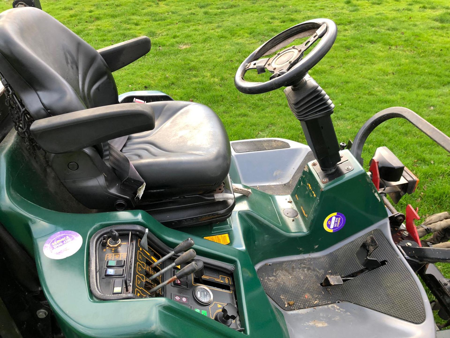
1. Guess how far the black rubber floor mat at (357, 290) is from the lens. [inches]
70.9 inches.
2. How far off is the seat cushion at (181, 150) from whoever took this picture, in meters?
1.735 meters.
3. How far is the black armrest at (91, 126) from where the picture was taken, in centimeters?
143.8 centimeters.
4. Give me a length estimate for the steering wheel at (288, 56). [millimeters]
355 millimeters.
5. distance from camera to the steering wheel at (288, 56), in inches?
64.3 inches.
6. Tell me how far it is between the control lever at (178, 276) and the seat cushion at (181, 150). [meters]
0.482 meters.
